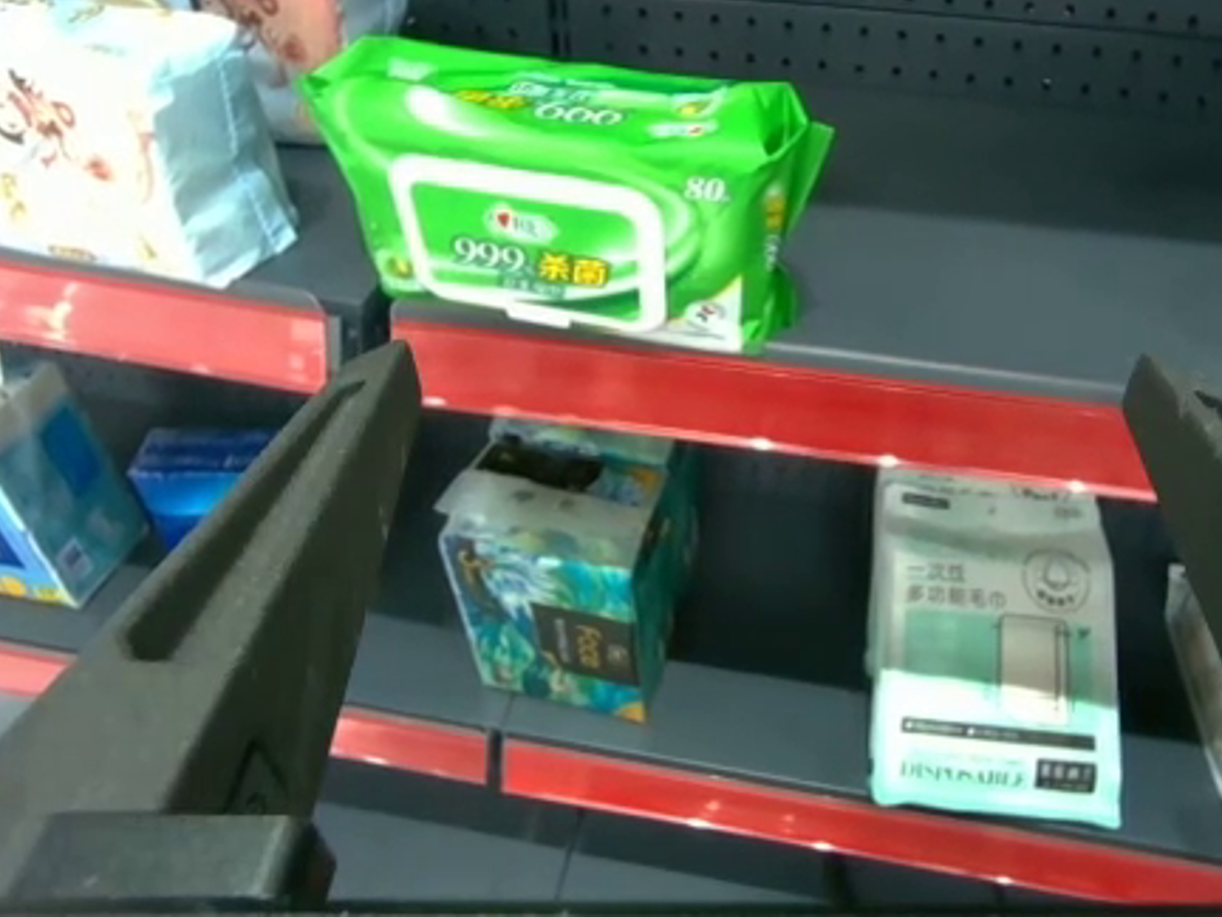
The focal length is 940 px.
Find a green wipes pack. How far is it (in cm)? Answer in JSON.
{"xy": [564, 182], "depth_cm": 35.5}
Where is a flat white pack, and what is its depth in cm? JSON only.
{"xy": [994, 638], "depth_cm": 69.3}
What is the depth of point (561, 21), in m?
0.628
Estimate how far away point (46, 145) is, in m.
0.409
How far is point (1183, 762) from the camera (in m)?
0.699
